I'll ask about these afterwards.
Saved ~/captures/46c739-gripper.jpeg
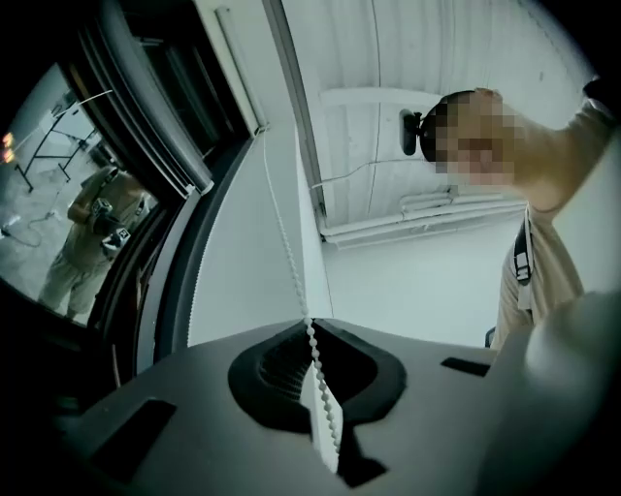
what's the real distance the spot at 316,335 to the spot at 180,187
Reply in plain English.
Estimated: 43.5 centimeters.

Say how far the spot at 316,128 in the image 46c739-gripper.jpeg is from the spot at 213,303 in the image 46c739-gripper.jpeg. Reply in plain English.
About 118.8 centimeters.

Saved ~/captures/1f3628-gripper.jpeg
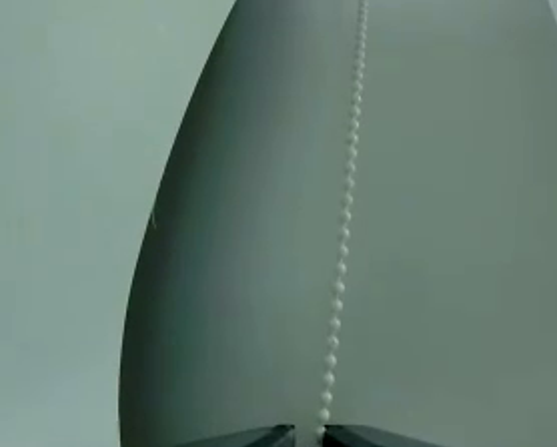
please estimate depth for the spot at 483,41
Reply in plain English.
I'd estimate 17.8 centimeters.

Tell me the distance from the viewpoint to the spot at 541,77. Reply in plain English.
16.8 centimeters from the camera.

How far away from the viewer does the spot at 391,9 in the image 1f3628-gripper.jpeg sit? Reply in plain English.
It's 19.0 centimeters away.

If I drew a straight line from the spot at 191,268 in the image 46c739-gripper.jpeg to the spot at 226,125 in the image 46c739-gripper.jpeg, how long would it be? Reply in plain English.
It's about 90.3 centimeters.

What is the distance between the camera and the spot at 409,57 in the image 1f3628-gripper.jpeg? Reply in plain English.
The depth is 17.8 centimeters.

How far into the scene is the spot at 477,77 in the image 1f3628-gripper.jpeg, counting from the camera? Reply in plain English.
The depth is 17.1 centimeters.

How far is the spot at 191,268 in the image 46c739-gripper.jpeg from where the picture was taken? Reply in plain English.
Approximately 25.6 centimeters.

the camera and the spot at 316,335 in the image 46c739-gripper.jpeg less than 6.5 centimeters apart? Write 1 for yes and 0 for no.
0

